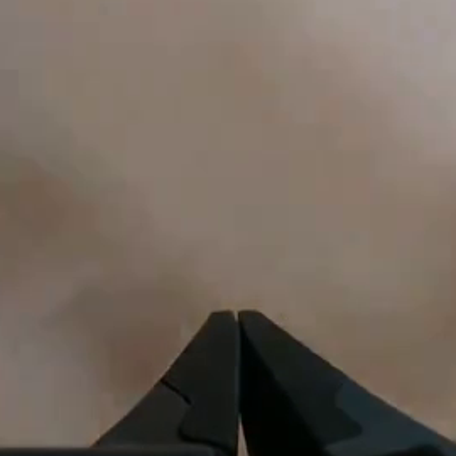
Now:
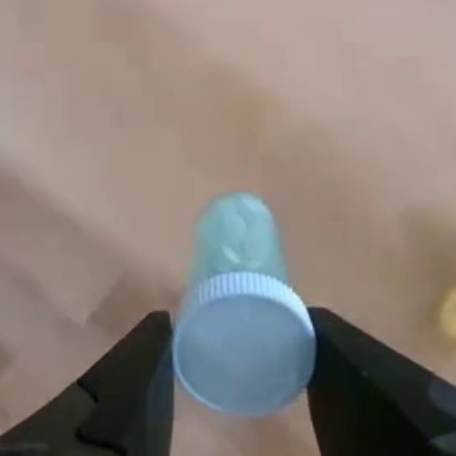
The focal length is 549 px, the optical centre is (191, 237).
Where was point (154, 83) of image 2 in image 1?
[166, 55]
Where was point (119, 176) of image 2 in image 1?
[113, 152]
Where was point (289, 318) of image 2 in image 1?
moved
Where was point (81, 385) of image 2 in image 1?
on the gripper
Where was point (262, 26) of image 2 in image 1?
out of view
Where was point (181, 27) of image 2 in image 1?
out of view
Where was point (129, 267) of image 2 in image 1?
[111, 256]
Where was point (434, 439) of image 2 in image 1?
on the gripper
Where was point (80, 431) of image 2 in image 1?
on the gripper
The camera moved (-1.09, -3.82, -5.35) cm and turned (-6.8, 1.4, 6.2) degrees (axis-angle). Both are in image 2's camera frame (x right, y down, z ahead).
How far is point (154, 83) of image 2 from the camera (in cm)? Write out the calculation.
Match in image 1: (166, 55)
Lens distortion: small
Corrected for the turn = (166, 55) rotated by (6.8, -1.4, -6.2) degrees = (127, -16)
Disparity in y = -16 - 83 = -99 px
Pixels from centre = -16 - 237 = -253 px
Depth = (focal length * move down - pixels from centre * move ahead) / disparity = (549 * (-3.82) - (-253) * (-5.35)) / (-99) = (-2097.18 - 1353.55) / (-99) = -3450.73 / (-99) = 34.9 cm
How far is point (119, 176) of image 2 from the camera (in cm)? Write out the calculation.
Match in image 1: (113, 152)
Lens distortion: small
Corrected for the turn = (113, 152) rotated by (6.8, -1.4, -6.2) degrees = (85, 93)
Disparity in y = 93 - 176 = -83 px
Pixels from centre = 93 - 237 = -144 px
Depth = (focal length * move down - pixels from centre * move ahead) / disparity = (549 * (-3.82) - (-144) * (-5.35)) / (-83) = (-2097.18 - 770.4) / (-83) = -2867.58 / (-83) = 34.5 cm
